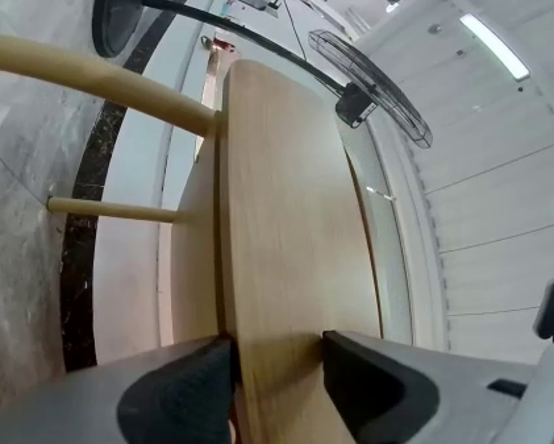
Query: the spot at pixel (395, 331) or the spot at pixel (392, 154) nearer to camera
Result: the spot at pixel (395, 331)
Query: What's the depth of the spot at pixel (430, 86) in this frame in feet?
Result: 6.7 feet
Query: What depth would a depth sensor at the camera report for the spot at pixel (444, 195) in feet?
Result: 6.4 feet
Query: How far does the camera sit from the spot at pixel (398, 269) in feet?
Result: 6.0 feet
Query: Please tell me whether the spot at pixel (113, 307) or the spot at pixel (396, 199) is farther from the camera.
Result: the spot at pixel (396, 199)
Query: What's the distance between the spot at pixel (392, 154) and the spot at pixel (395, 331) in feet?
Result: 6.7 feet
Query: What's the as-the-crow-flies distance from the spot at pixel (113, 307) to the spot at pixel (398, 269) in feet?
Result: 7.3 feet
